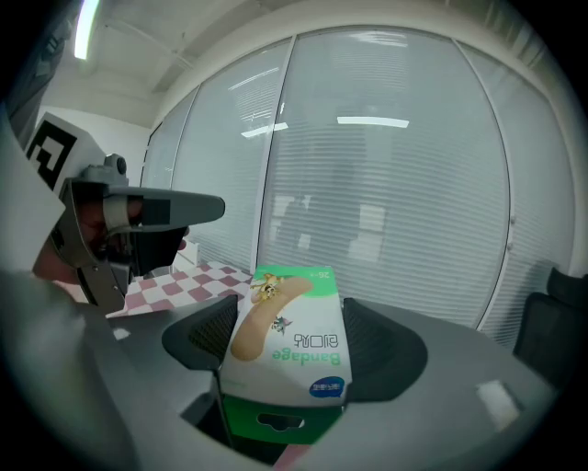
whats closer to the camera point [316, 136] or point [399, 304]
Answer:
point [399, 304]
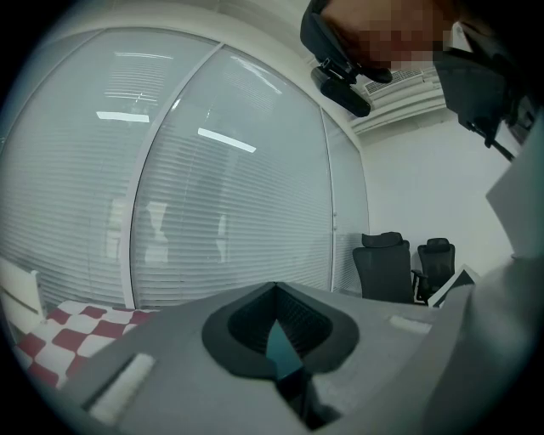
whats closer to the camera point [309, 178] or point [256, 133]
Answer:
point [256, 133]
